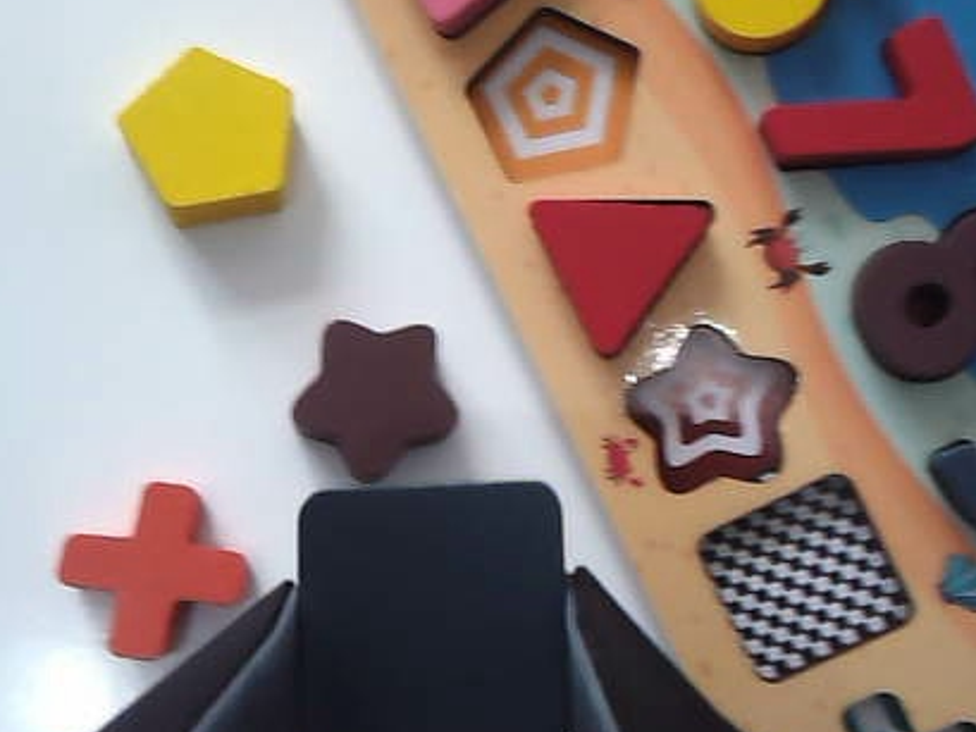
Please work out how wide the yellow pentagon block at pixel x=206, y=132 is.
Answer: 3.5 cm
